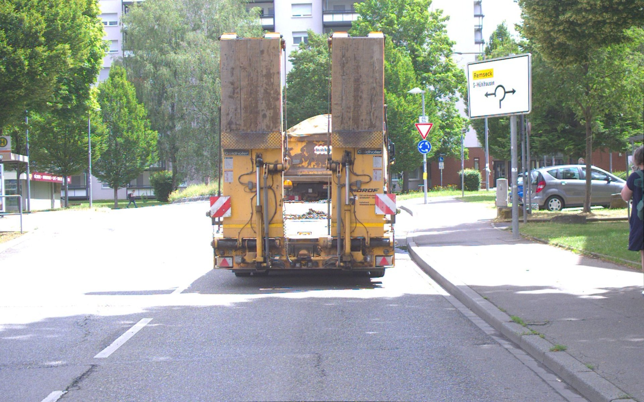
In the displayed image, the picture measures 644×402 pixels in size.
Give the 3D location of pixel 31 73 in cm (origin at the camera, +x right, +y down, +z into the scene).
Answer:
(-1124, -477, 4472)

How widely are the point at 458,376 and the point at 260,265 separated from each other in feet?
23.1

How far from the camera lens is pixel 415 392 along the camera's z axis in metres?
8.26

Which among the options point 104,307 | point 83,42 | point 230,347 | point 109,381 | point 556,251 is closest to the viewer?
point 109,381

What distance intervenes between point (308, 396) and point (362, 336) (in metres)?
3.15

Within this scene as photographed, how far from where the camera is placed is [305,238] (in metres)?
15.8

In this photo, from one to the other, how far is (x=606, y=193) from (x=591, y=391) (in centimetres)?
3107

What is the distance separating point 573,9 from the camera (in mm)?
27878

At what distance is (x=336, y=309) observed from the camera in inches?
533

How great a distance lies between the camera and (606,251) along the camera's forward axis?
19.3m

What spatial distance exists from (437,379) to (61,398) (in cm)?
281

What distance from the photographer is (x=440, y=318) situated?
502 inches

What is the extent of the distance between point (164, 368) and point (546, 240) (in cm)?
1594

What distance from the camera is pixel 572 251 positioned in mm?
21053

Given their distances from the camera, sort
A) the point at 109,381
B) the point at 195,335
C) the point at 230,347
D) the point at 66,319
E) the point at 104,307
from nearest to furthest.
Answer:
the point at 109,381, the point at 230,347, the point at 195,335, the point at 66,319, the point at 104,307

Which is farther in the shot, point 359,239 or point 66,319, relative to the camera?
point 359,239

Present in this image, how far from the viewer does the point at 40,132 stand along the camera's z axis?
62.0 m

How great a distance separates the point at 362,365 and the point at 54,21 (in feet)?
124

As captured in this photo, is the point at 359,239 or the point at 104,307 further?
the point at 359,239

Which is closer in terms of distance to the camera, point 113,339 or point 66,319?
point 113,339

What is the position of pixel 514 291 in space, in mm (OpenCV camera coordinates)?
(2421, 1176, 14309)

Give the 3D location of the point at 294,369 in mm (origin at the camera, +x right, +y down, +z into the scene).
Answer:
(-200, 1373, 9228)

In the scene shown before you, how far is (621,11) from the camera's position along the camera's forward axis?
26.4 metres
